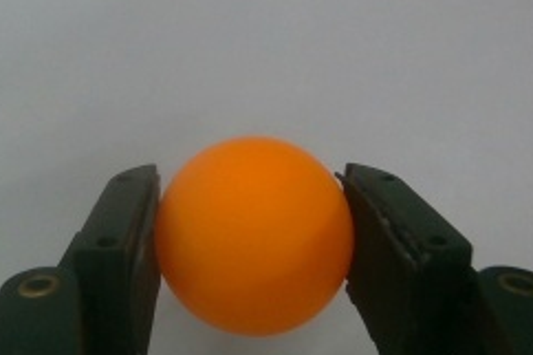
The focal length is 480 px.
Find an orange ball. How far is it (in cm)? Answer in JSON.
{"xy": [254, 226], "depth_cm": 7.6}
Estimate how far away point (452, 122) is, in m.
0.18
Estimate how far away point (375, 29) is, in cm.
20.1
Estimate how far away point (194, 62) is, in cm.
18.3
